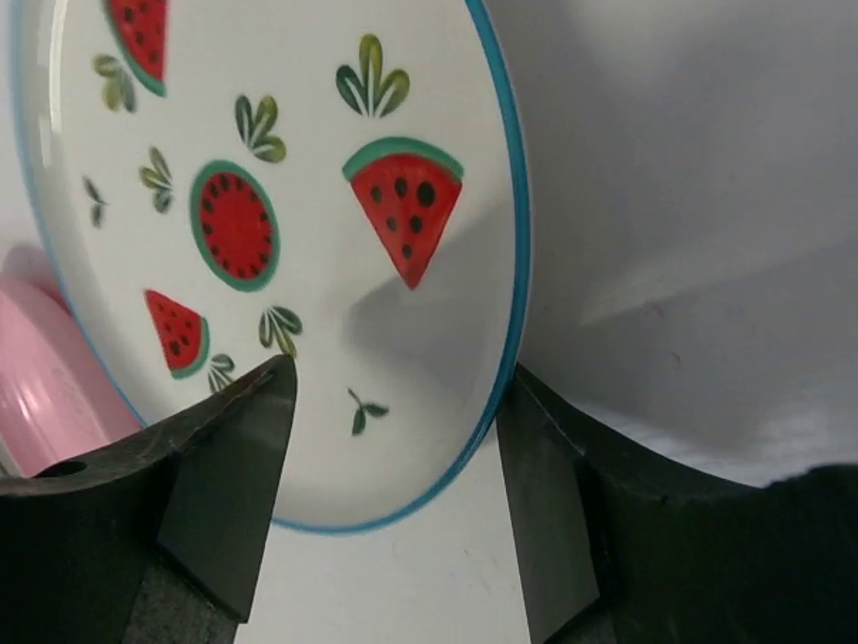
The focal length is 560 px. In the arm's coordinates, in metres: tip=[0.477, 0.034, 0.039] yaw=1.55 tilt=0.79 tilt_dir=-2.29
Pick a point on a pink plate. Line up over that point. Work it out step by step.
Pink plate: at (54, 408)
Going straight down, the gripper lands at: (417, 355)
Offset right in the image: about -0.303 m
Offset up in the image: about -0.138 m
Image right, in the arm's axes = (cos(yaw), sin(yaw)) = (cos(1.55), sin(1.55)) = (0.021, 1.000)
Image up, in the arm's axes = (-sin(yaw), cos(yaw)) = (-1.000, 0.021)
Move = offset right * image right + offset up * image up = -0.303 * (0.021, 1.000) + (-0.138) * (-1.000, 0.021) = (0.132, -0.306) m
New position = tip + move = (0.477, 0.034) + (0.132, -0.306) = (0.609, -0.272) m
Length of the move = sqrt(0.132^2 + (-0.306)^2) = 0.333 m
Lined up already (within 0.02 m)? 0.333 >= 0.02, so no
